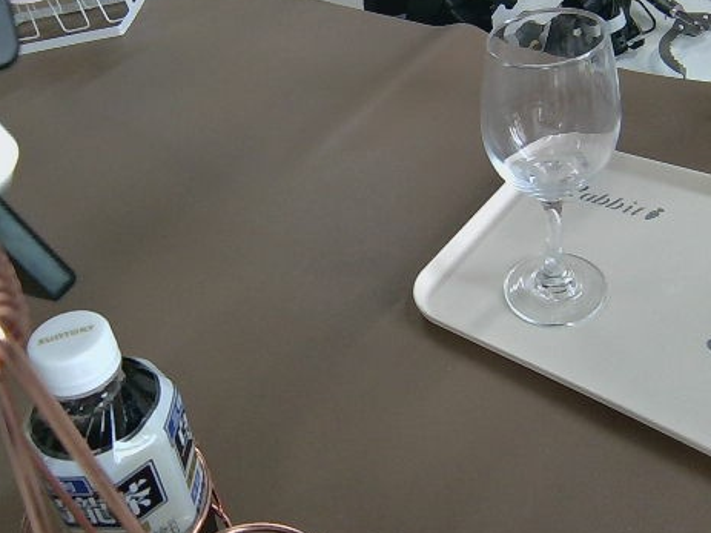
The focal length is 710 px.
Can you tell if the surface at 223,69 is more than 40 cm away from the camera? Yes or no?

Yes

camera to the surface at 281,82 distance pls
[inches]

Approximately 32.0 in

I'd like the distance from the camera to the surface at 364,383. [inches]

Approximately 19.3 in

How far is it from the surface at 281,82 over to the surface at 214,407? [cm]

Approximately 44.2 cm

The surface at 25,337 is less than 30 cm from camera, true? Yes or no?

Yes

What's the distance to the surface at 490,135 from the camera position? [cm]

Approximately 40.6 cm

